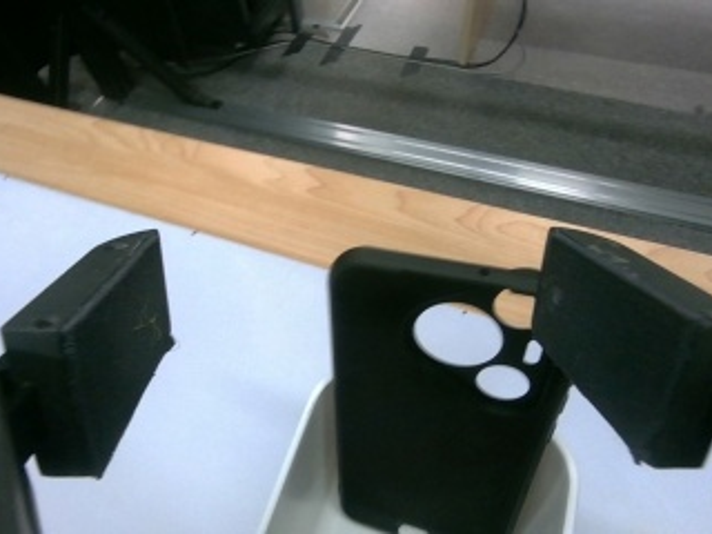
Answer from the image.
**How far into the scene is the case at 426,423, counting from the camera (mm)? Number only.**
187

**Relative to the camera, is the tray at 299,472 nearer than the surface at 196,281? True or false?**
True.

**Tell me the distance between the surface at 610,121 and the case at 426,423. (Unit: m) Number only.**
1.383

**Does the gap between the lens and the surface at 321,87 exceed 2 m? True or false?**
False.

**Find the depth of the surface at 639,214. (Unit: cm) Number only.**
116.3

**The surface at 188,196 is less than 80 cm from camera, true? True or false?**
True.

